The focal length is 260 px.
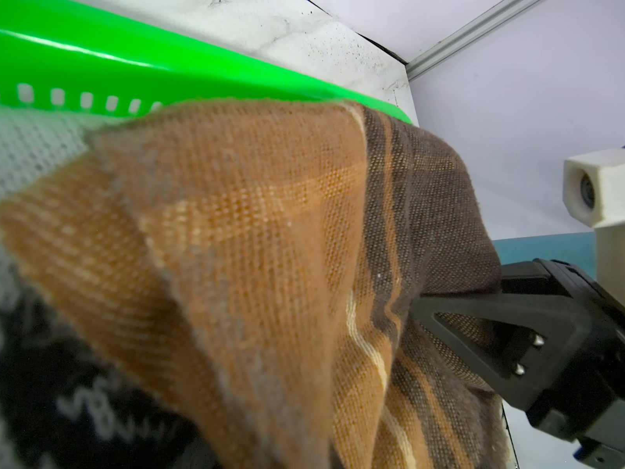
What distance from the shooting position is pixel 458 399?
0.170 m

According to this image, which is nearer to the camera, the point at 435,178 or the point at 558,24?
the point at 435,178

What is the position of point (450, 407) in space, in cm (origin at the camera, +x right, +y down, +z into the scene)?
(8.0, 9.4, 16.4)

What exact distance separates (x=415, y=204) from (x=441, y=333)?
84mm

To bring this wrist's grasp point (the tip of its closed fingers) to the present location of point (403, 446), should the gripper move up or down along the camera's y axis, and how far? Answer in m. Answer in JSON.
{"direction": "down", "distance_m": 0.053}

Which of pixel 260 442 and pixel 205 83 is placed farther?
pixel 205 83

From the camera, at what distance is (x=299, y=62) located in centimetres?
30.0

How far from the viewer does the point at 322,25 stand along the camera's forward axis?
352mm

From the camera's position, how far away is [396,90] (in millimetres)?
508

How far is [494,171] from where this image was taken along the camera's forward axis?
0.571m

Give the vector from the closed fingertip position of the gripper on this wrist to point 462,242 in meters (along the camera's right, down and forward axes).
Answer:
(0.103, -0.045, 0.080)

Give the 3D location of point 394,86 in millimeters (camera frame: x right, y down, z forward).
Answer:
(149, -257, 502)

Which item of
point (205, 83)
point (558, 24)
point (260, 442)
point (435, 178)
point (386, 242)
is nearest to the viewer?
point (260, 442)

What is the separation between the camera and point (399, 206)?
0.511ft

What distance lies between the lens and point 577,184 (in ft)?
0.597

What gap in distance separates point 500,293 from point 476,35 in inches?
21.53

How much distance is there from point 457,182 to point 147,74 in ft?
0.610

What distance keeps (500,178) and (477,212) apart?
47.3cm

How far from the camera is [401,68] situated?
1.812 ft

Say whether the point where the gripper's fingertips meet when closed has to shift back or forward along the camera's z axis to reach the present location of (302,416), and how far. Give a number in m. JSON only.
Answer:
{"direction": "back", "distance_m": 0.039}

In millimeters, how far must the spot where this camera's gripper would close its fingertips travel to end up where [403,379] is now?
95

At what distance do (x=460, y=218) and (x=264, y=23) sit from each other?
0.853 ft

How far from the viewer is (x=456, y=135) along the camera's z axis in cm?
59.7

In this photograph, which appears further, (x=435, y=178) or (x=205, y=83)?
(x=435, y=178)

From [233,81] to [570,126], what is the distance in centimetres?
62.8

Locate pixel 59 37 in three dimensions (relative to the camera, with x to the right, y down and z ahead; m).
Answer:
(-0.074, -0.054, 0.068)

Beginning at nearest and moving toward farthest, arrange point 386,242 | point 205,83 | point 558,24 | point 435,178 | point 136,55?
point 136,55, point 205,83, point 386,242, point 435,178, point 558,24
